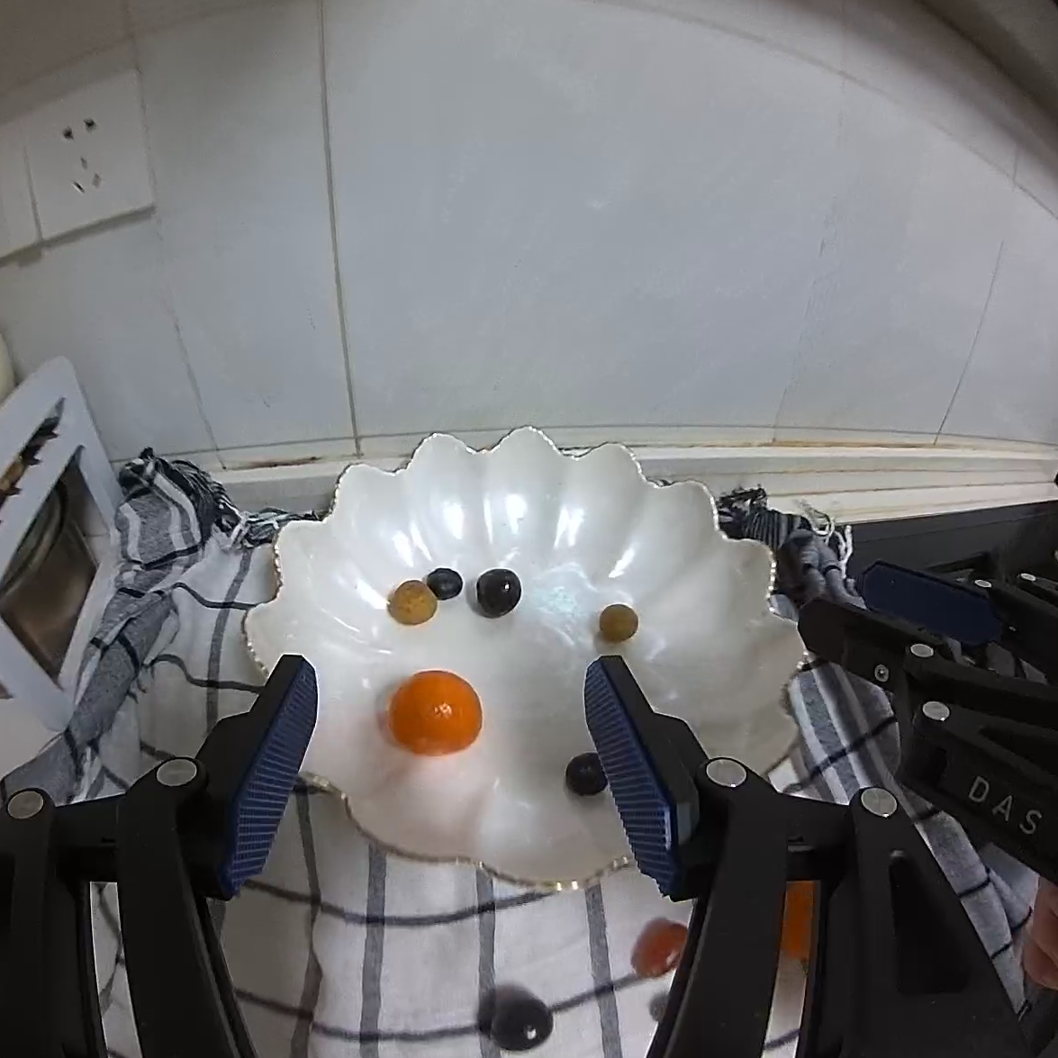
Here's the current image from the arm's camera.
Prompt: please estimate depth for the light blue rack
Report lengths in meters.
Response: Approximately 0.232 metres.

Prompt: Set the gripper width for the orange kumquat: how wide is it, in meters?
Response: Approximately 0.048 metres.

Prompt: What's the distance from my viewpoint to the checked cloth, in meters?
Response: Approximately 0.203 metres.

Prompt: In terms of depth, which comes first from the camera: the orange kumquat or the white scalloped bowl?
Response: The orange kumquat.

